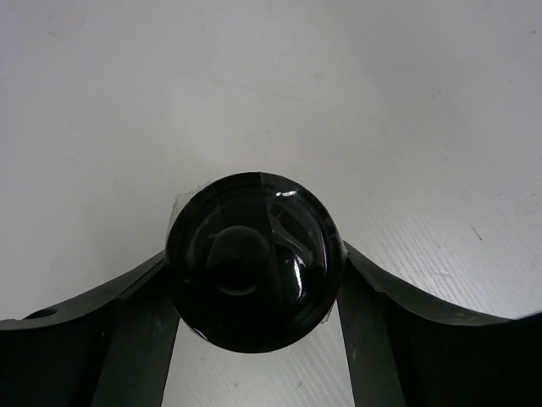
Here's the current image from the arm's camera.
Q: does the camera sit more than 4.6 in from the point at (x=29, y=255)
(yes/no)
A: Yes
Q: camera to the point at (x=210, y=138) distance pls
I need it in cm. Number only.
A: 24.0
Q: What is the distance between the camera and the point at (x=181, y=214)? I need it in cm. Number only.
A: 11.4
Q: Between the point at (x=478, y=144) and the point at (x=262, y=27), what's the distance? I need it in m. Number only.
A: 0.172
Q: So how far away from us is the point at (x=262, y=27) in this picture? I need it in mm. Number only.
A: 249
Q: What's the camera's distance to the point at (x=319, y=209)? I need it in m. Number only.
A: 0.117
